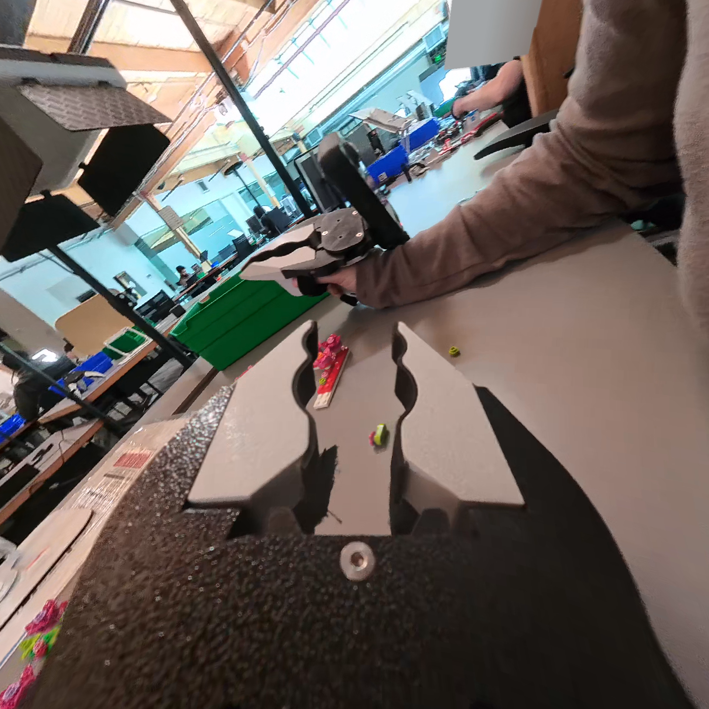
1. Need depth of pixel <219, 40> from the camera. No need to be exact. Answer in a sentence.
That's 188in.
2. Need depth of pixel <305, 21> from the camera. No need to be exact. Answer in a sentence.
That's 192in.
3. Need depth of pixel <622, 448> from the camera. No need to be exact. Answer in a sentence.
That's 5in.
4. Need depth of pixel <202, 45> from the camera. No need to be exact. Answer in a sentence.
That's 45in.
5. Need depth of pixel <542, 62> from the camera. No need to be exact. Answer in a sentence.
That's 42in.
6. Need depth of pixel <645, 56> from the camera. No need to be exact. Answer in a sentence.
That's 7in.
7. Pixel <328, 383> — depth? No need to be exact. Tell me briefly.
Roughly 11in from the viewpoint.
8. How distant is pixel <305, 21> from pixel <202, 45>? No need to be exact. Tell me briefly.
Looks like 223in.
